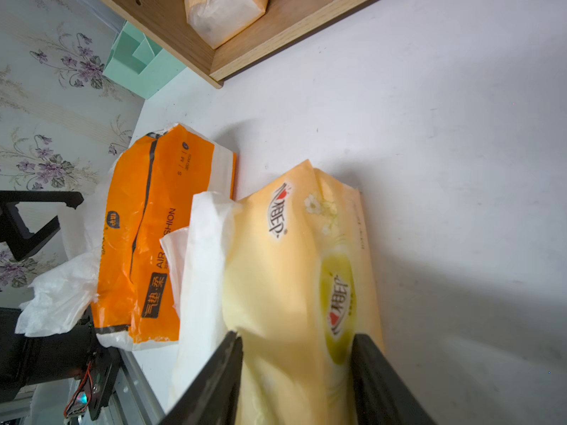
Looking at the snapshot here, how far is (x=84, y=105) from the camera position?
1.852 ft

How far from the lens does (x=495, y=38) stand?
112mm

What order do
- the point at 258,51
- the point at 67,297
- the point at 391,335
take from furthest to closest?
the point at 258,51 > the point at 67,297 > the point at 391,335

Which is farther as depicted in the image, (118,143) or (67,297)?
(118,143)

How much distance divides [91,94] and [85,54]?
0.265ft

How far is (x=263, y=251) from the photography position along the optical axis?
9.8 centimetres

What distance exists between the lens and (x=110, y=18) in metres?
0.576

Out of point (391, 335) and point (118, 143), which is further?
point (118, 143)

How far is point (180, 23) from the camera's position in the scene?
26.8 cm

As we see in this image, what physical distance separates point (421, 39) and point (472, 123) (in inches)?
2.46

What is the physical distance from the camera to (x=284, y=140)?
0.640 feet

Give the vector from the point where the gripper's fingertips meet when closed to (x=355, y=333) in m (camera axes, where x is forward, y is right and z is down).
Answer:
(-0.005, 0.024, -0.007)

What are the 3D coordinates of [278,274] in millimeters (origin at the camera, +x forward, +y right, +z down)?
(90, -2, 22)

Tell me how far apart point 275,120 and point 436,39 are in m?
0.122

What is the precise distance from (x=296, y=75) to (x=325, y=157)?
0.293 ft

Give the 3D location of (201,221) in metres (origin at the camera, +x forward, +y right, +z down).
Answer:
(0.125, -0.042, 0.005)

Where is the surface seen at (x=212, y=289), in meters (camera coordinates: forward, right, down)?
(0.109, -0.032, 0.033)

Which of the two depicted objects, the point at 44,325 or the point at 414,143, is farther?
the point at 44,325

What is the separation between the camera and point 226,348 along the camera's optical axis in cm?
8.4

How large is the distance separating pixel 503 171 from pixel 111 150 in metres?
0.743

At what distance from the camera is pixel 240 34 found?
0.266 meters

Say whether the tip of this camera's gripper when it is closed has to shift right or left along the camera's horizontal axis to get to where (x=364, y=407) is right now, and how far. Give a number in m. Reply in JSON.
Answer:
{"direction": "right", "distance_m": 0.024}

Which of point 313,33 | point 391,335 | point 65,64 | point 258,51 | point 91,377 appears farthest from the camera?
point 65,64

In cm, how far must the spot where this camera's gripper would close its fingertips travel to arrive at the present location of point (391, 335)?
5.1

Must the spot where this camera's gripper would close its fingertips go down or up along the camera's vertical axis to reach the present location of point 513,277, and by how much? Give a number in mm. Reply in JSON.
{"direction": "up", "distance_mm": 27}

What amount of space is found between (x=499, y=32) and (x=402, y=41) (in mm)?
49

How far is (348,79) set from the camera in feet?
0.544
